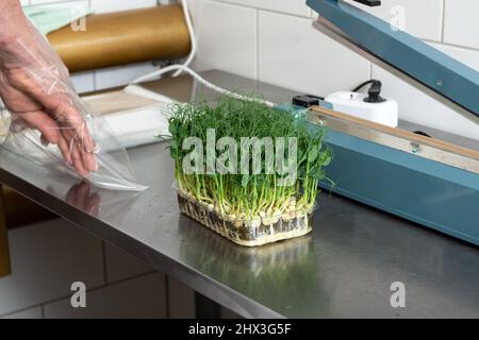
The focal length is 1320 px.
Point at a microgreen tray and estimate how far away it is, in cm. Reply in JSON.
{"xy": [244, 226], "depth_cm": 181.1}
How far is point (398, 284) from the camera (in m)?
1.74
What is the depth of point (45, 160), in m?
2.11
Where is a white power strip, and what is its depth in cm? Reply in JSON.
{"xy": [365, 108], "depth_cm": 212.3}
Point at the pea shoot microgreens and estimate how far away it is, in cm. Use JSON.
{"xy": [259, 183], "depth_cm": 178.6}
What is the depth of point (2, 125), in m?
2.18
